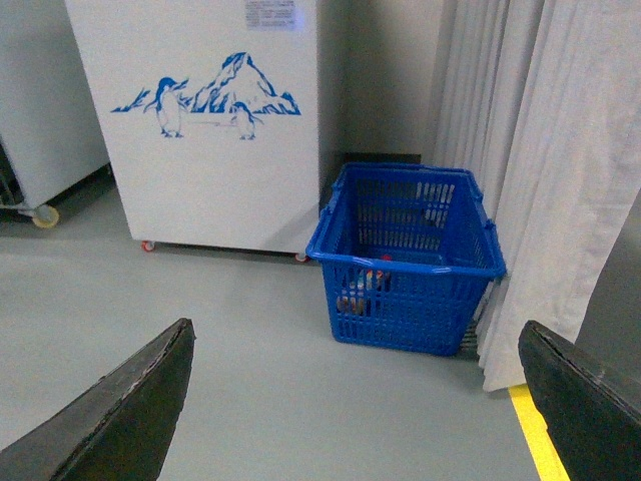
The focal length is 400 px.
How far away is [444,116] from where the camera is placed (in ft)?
3.807

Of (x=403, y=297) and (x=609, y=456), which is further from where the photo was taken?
(x=403, y=297)

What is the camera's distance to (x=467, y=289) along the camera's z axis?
70.3 cm

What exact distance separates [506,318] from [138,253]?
3.254 feet

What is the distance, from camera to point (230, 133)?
899 millimetres

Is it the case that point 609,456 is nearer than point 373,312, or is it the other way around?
point 609,456

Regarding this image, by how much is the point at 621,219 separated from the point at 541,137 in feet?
0.495

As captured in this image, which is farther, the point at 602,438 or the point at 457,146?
the point at 457,146

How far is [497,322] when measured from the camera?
2.285 feet

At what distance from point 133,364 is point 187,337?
0.055 ft

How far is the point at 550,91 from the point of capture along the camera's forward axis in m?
0.539

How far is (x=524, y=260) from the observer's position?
1.988ft

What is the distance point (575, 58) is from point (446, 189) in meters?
0.521

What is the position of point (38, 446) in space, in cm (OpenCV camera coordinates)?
(-4.4, 3.2, 6.2)

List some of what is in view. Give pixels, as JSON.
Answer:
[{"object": "drink", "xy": [367, 287]}]

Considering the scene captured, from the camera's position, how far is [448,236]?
1039mm

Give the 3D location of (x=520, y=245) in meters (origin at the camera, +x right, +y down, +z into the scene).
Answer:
(0.308, -0.001, 0.613)

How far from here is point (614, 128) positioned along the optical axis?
479mm
